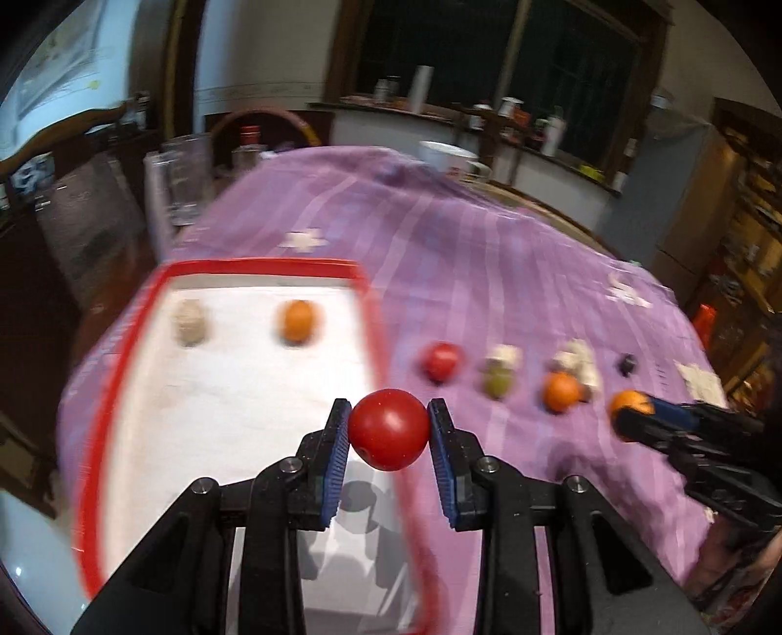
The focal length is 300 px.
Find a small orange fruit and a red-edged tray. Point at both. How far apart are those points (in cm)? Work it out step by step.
Small orange fruit: at (299, 320), depth ≈ 22.1 cm
Red-edged tray: at (377, 337), depth ≈ 22.0 cm
Gap in the image plane ≈ 6.0 cm
Depth gap = 22.1 − 22.0 = 0.1 cm
Straight-line distance = √(gap in the image plane² + depth gap²) = √(6.0² + 0.1²) = 6.0 cm
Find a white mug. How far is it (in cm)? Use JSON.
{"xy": [447, 157], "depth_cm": 47.8}
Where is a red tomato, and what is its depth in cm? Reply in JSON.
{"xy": [389, 429], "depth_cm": 10.2}
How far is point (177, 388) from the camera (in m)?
0.183
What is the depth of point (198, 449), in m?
0.157
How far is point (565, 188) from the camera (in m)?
1.441
